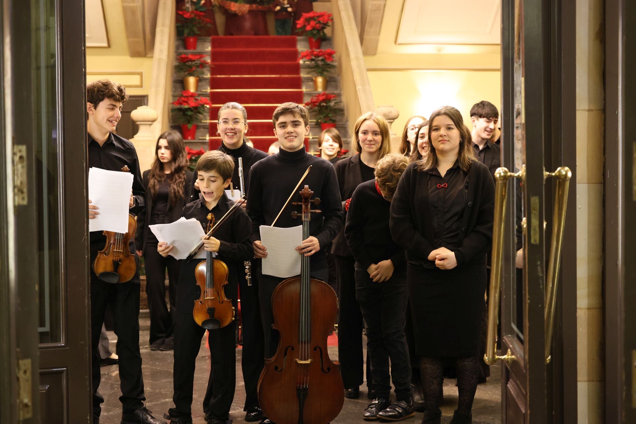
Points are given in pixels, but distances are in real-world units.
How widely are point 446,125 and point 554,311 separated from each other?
1.16 metres

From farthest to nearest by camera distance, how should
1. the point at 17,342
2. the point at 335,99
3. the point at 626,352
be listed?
the point at 335,99 → the point at 626,352 → the point at 17,342

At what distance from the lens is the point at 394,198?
10.1ft

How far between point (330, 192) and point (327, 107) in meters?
4.26

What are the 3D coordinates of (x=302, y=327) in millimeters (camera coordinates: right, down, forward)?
(-63, 484, 2861)

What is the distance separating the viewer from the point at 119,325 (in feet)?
10.1

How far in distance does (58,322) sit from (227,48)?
7069mm

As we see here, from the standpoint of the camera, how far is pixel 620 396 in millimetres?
1998

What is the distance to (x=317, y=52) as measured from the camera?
7.96 m

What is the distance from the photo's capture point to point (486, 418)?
3287mm

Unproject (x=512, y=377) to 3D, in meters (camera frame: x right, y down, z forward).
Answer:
(0.67, 0.56, 2.33)

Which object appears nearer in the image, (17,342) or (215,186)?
(17,342)

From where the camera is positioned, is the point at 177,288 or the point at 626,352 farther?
the point at 177,288

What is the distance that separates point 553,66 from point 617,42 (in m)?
0.20

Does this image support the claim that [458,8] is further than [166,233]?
Yes

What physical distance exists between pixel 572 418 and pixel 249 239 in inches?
62.3

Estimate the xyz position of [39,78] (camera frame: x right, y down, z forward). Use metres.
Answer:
(-0.89, -0.43, 2.19)

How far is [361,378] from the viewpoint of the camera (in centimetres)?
363

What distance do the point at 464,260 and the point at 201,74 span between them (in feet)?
20.0

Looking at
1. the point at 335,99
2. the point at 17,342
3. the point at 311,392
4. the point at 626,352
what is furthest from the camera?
the point at 335,99

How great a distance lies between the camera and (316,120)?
7422mm

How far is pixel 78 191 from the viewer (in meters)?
2.26

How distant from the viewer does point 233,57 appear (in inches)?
343
